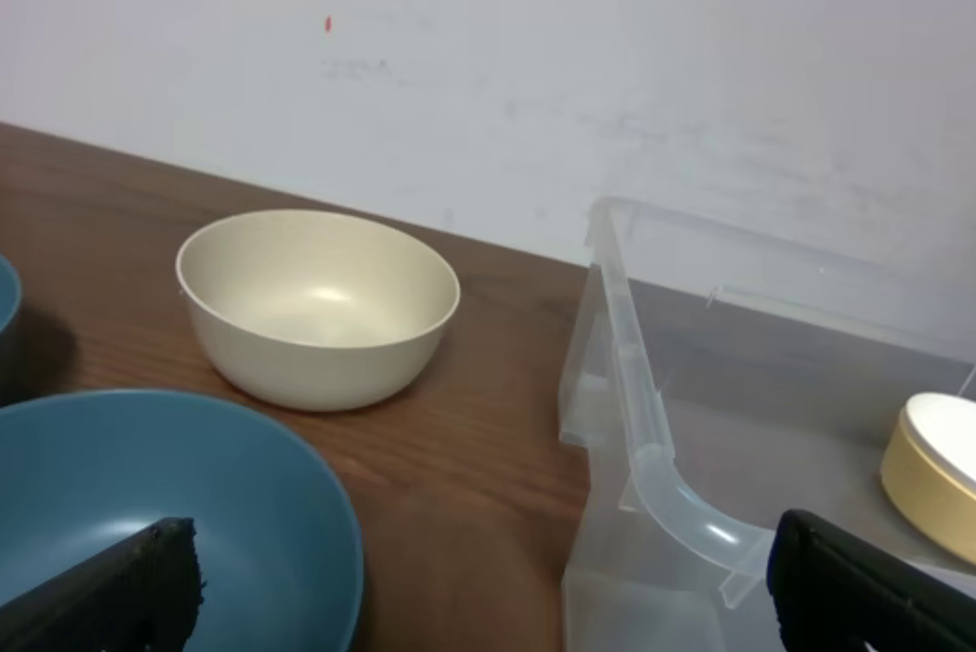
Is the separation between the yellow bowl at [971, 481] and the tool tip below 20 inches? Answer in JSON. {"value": true}
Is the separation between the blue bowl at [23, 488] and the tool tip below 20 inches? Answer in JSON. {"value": true}
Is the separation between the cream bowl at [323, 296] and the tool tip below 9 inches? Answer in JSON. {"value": false}
